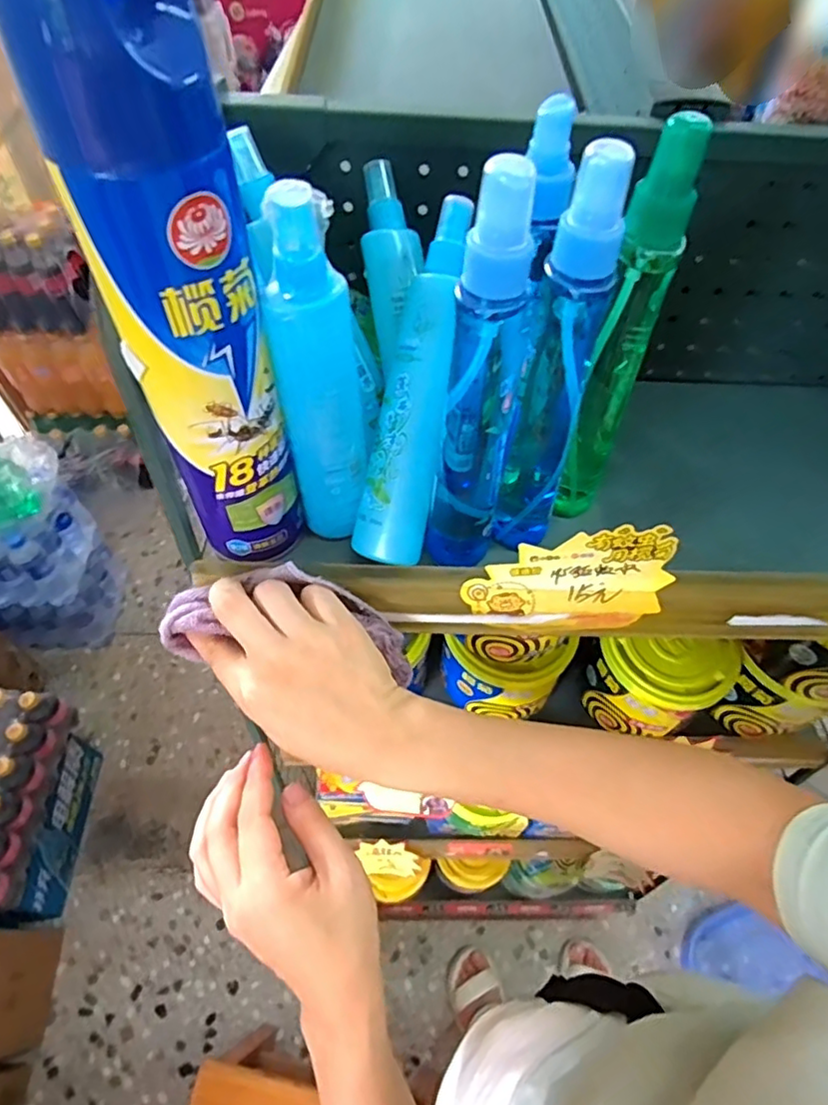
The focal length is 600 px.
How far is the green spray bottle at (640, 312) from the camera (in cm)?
33.5
